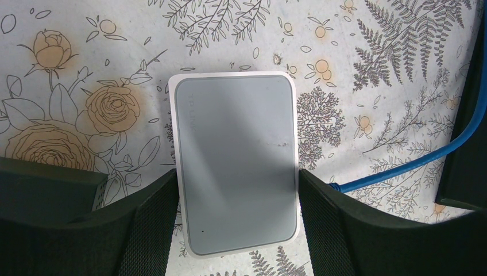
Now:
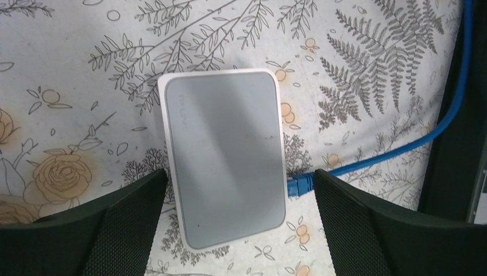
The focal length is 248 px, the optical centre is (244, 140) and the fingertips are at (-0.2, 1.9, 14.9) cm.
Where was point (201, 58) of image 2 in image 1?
[249, 6]
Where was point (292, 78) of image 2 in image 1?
[330, 36]
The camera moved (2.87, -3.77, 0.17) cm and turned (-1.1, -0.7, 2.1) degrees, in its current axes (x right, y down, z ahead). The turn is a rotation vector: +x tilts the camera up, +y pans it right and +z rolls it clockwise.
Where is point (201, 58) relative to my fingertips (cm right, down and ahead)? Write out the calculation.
Match in image 1: (249, 6)
Lens distortion: small
Without the rotation = (249, 6) rotated by (1.1, 0.7, -2.1) degrees = (247, 0)
Parallax in y = 0 − 58 = -58 px
Pixels from centre = 0 − 140 = -140 px
Depth = (focal length × move down − pixels from centre × move ahead) / parallax = (248 × (-3.77) − (-140) × 0.17) / (-58) = (-934.96 − (-23.8)) / (-58) = -911.16 / (-58) = 15.7 cm
Right of the camera = (x − centre x) × depth / focal length = (201 − 244) × 15.7 / 248 = -2.7 cm
Down from the camera = (y − centre y) × depth / focal length = (58 − 140) × 15.7 / 248 = -5.2 cm
From the fingertips = (right, down, depth) − fingertips = (-2.7, -5.2, 15.7) − (-0.2, 1.9, 14.9) = (-2.5, -7.1, 0.8) cm
If I closed now, would that point be between the fingertips? no
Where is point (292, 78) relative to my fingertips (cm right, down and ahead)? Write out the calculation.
Match in image 1: (330, 36)
Lens distortion: small
Without the rotation = (330, 36) rotated by (1.1, 0.7, -2.1) degrees = (330, 27)
Parallax in y = 27 − 78 = -51 px
Pixels from centre = 27 − 140 = -113 px
Depth = (focal length × move down − pixels from centre × move ahead) / parallax = (248 × (-3.77) − (-113) × 0.17) / (-51) = (-934.96 − (-19.21)) / (-51) = -915.75 / (-51) = 18.0 cm
Right of the camera = (x − centre x) × depth / focal length = (292 − 244) × 18.0 / 248 = 3.5 cm
Down from the camera = (y − centre y) × depth / focal length = (78 − 140) × 18.0 / 248 = -4.5 cm
From the fingertips = (right, down, depth) − fingertips = (3.5, -4.5, 18.0) − (-0.2, 1.9, 14.9) = (3.7, -6.4, 3.1) cm
If I closed now, would that point be between the fingertips? no
